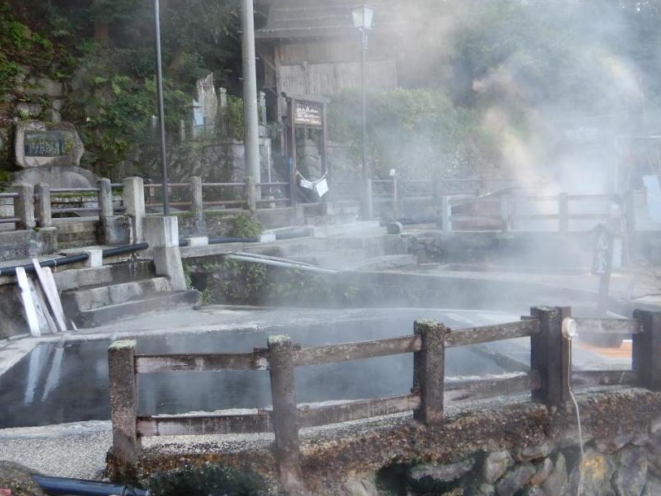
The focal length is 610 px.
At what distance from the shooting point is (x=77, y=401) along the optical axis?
6.97 metres

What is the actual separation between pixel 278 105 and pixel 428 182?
24.0 ft

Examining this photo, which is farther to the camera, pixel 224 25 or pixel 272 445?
pixel 224 25

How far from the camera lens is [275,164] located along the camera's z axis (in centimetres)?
2286

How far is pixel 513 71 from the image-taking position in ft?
95.5

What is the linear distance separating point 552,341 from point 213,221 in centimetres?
1187

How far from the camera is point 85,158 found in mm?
22848

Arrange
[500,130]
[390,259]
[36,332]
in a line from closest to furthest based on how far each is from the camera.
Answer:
[36,332] < [390,259] < [500,130]

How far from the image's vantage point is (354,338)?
969 centimetres

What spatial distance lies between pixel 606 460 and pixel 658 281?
8.39 m

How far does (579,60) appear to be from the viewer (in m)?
29.0

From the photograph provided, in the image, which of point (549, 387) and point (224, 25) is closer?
point (549, 387)

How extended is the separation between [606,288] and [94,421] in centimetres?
780

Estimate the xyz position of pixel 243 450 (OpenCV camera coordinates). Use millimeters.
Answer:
(-687, 1601, 4847)

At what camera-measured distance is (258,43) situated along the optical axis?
27.9m

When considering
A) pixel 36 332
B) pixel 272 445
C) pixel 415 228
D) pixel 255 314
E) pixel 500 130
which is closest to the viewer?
pixel 272 445

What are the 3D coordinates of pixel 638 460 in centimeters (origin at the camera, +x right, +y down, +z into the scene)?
(303, 209, 606)

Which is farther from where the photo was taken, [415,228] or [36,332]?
[415,228]

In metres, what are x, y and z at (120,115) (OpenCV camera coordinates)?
(-7.91, -4.98, 23.17)

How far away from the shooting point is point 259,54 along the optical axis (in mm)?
28361

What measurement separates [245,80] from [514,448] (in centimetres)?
1566

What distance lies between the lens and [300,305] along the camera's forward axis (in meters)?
13.9

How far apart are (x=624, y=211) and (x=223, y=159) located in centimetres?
1274
